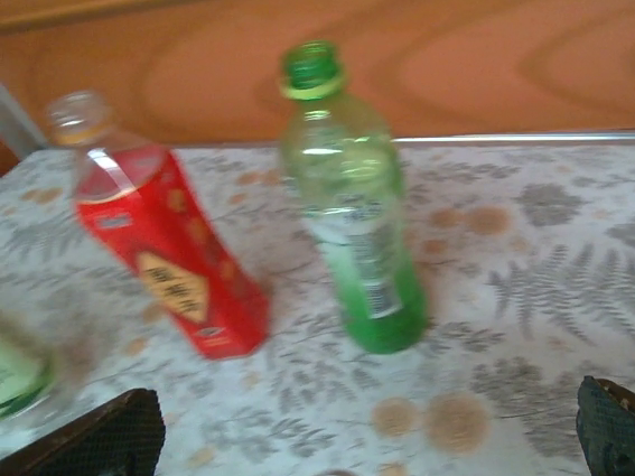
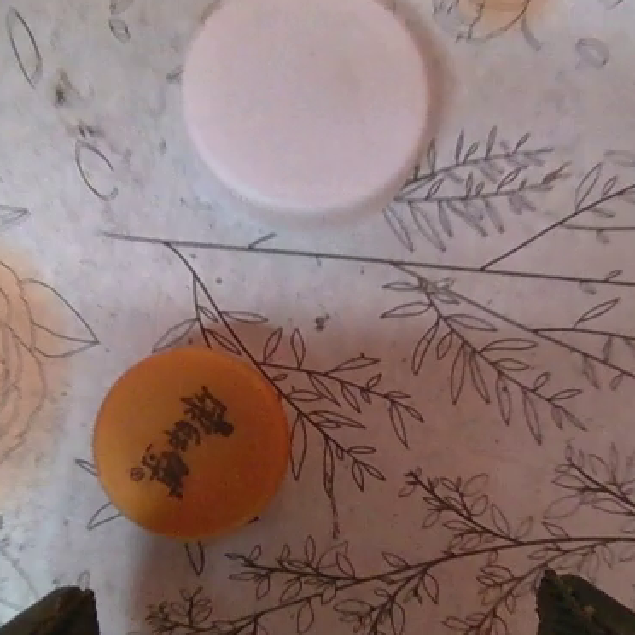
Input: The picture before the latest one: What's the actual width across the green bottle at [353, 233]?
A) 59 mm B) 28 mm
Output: A)
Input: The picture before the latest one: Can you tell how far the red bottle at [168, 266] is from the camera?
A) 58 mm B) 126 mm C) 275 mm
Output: C)
